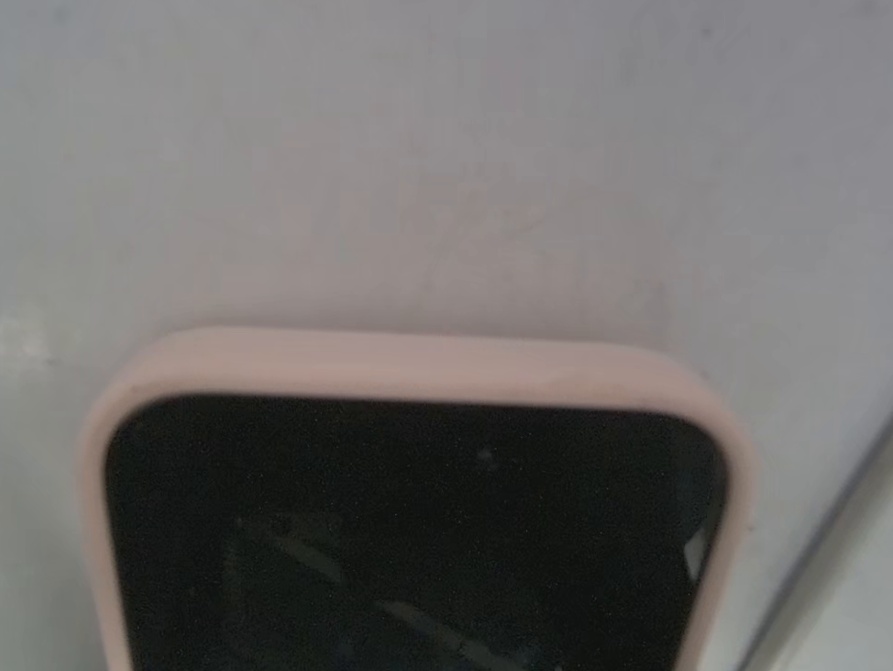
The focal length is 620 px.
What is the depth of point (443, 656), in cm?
7.8
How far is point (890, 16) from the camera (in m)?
0.065
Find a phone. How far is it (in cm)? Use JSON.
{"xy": [410, 538], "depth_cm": 7.3}
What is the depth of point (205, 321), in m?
0.072
